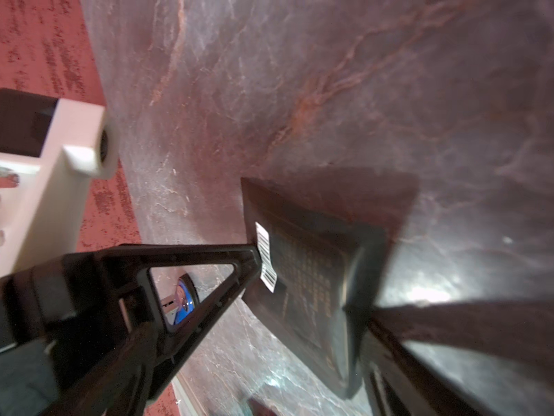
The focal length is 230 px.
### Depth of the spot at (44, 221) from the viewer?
roughly 3.6 inches

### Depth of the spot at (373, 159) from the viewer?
roughly 3.2 inches

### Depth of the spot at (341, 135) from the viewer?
roughly 3.4 inches

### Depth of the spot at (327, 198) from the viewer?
roughly 3.9 inches

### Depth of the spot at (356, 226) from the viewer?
roughly 3.6 inches

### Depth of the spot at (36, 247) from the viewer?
roughly 3.5 inches

